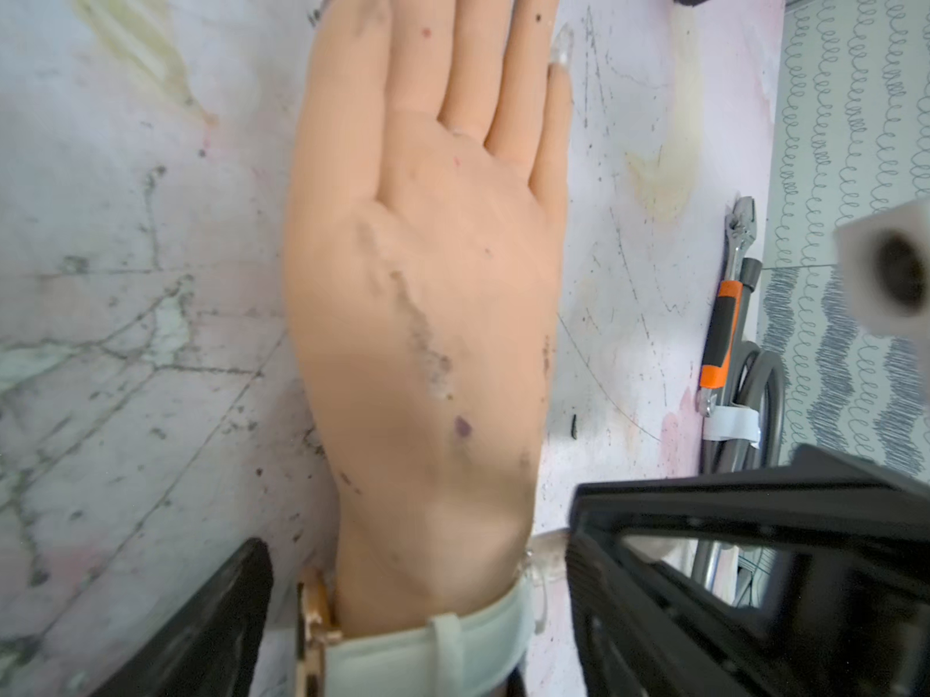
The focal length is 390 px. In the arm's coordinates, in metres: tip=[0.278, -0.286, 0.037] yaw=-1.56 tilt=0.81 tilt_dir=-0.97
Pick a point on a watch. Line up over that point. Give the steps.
Watch: at (428, 652)
Spot straight below the gripper: (418, 561)
Offset right in the image ≈ -0.010 m (measured in the arm's xy plane; from this camera angle, the point appears right of the landing spot)
Offset up in the image ≈ -0.007 m
Image right, in the arm's axes = (cos(yaw), sin(yaw)) = (cos(-1.56), sin(-1.56)) = (0.011, -1.000)
Image up, in the arm's axes = (-sin(yaw), cos(yaw)) = (1.000, 0.011)
Move = offset right × image right + offset up × image up = -0.010 × (0.011, -1.000) + (-0.007) × (1.000, 0.011) = (-0.007, 0.010) m
Goal = tip + move = (0.278, -0.286) + (-0.007, 0.010) = (0.271, -0.276) m
Length of the move = √((-0.007)² + 0.010²) = 0.012 m
Lined up to begin with (within 0.02 m)? 0.012 < 0.02, so yes
